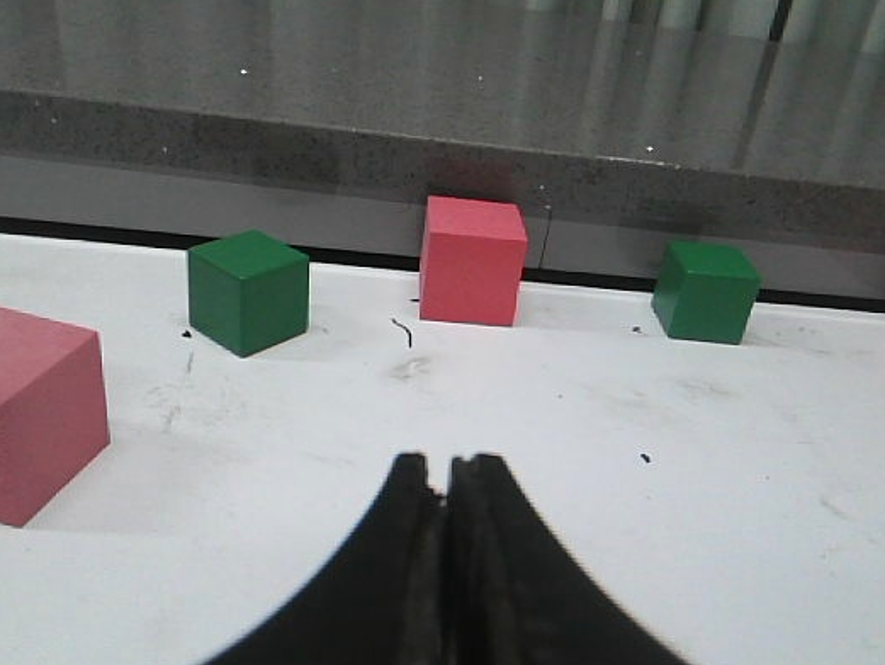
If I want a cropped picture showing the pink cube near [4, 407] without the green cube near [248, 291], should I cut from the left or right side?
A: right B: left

A

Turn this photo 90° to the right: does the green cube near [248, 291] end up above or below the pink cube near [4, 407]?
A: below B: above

A

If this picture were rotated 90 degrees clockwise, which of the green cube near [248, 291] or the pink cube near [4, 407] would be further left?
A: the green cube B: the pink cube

B

